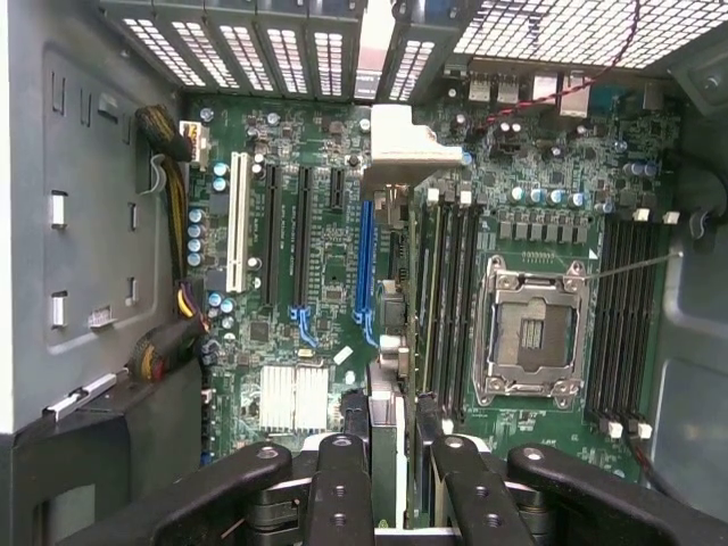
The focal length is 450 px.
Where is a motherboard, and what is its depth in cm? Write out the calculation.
Location: (524, 341)
Edge pixels: (190, 269), (661, 285)
Size in pixels = √((661 − 190)² + (285 − 269)²) = 471 px
True size ≈ 31.7 cm
Distance from the camera = focal length × true size / size in pixels = 450 × 31.7 / 471 = 30.3 cm
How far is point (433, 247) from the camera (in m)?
0.289
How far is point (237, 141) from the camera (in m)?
0.282
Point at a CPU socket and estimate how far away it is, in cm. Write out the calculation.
Location: (531, 313)
Edge pixels: (525, 395), (534, 272)
Size in pixels = √((534 − 525)² + (395 − 272)²) = 123 px
True size ≈ 8.3 cm
Distance from the camera = focal length × true size / size in pixels = 450 × 8.3 / 123 = 30.4 cm
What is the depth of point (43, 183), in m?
0.159
